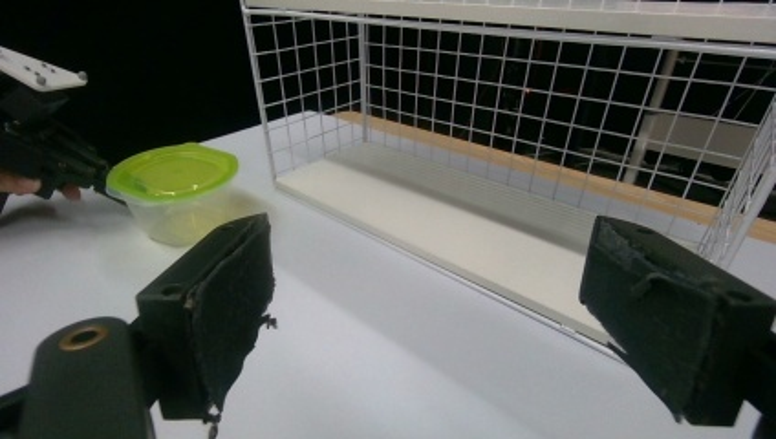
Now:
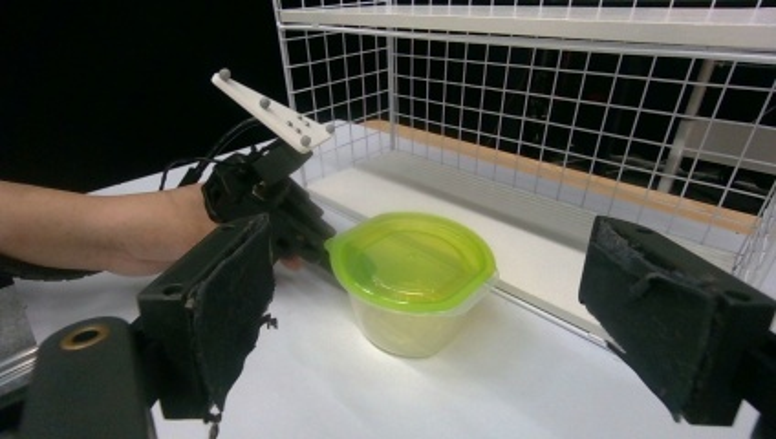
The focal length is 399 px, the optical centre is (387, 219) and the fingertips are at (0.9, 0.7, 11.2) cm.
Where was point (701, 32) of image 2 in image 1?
[671, 21]
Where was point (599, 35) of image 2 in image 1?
[570, 24]
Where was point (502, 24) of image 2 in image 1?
[474, 12]
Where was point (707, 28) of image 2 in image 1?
[676, 18]
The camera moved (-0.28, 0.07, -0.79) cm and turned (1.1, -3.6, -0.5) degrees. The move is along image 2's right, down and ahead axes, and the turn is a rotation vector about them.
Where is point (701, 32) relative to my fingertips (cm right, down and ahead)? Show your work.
Same point in image 1: (671, 21)
Lens distortion: small
Without the rotation = (671, 21) rotated by (-1.1, 3.6, 0.5) degrees = (709, 24)
Disparity in x = 709 - 701 = 8 px, too small to triangulate
Depth ~ 17.5 cm
Right of the camera ~ 13.9 cm
Down from the camera ~ -8.3 cm
From the fingertips = (right, down, depth) - fingertips = (13.9, -8.3, 17.5) - (0.9, 0.7, 11.2) = (13.0, -9.0, 6.3) cm
Between the fingers? no
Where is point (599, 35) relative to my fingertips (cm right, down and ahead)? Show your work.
Same point in image 1: (570, 24)
Lens distortion: small
Without the rotation = (570, 24) rotated by (-1.1, 3.6, 0.5) degrees = (601, 29)
Disparity in y = 29 - 35 = -6 px, too small to triangulate
Depth ~ 20.6 cm
Right of the camera ~ 11.1 cm
Down from the camera ~ -9.6 cm
From the fingertips = (right, down, depth) - fingertips = (11.1, -9.6, 20.6) - (0.9, 0.7, 11.2) = (10.2, -10.3, 9.4) cm
Between the fingers? no
